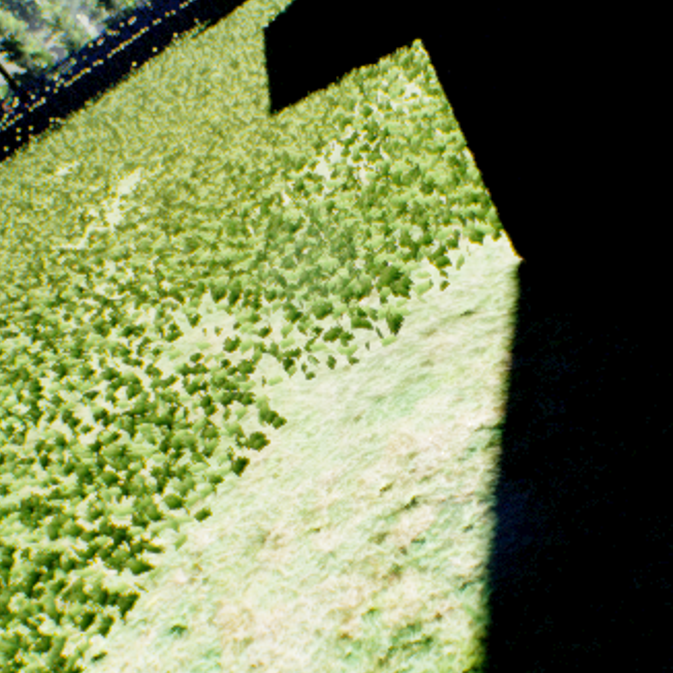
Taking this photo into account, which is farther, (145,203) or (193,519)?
(145,203)

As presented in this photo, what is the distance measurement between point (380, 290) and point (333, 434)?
1184 mm

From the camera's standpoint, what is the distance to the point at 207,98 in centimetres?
1300

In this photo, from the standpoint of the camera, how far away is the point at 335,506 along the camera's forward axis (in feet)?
9.64

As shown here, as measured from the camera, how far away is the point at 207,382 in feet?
14.5

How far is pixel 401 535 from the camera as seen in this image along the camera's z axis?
2610mm

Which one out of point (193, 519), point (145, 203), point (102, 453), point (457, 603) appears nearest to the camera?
point (457, 603)

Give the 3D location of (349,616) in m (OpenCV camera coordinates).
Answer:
(0.06, 1.07, 2.45)

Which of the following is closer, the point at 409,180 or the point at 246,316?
the point at 246,316

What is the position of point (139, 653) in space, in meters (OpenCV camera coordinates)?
(-0.86, 1.40, 2.89)

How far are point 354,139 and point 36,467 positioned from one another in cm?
415

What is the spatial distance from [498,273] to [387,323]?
0.71 metres

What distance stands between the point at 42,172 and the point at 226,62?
5.40 meters

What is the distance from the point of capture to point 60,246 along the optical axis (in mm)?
10052

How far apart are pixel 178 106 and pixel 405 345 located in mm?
12053

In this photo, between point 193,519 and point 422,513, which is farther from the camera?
point 193,519

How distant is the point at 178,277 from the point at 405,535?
4293mm

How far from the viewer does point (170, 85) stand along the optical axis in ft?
58.6

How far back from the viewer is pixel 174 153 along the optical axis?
1096 cm

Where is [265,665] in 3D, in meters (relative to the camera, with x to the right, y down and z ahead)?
(-0.27, 1.27, 2.48)

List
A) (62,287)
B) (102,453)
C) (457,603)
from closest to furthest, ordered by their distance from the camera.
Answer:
1. (457,603)
2. (102,453)
3. (62,287)

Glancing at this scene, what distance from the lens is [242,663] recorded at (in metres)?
2.55

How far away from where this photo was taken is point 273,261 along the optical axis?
5358 mm
